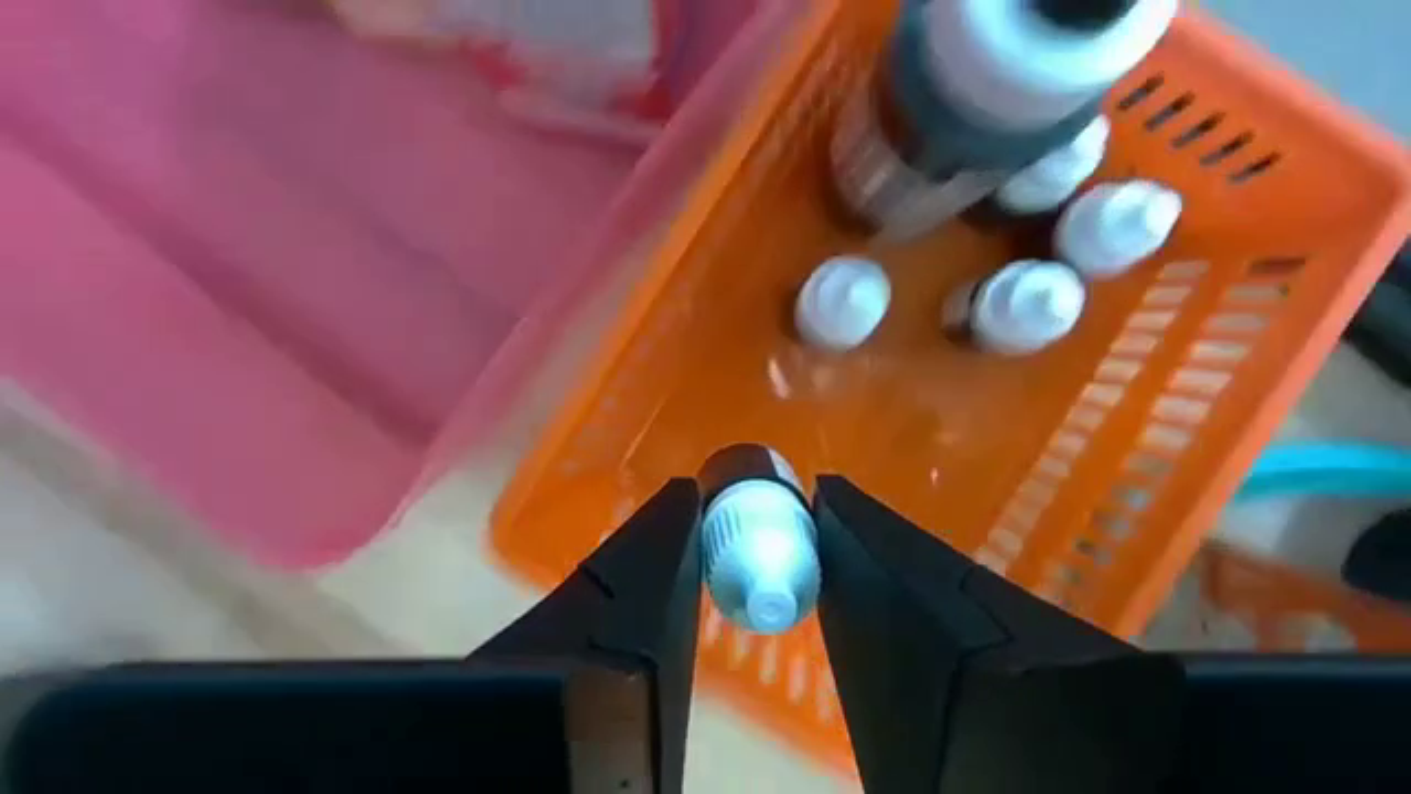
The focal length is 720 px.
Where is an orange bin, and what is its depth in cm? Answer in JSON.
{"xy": [1059, 442], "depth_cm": 17.8}
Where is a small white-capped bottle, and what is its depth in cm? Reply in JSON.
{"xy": [757, 548], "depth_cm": 9.0}
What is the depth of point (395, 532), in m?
0.191
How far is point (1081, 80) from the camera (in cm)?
8.9
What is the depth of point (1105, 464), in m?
0.160
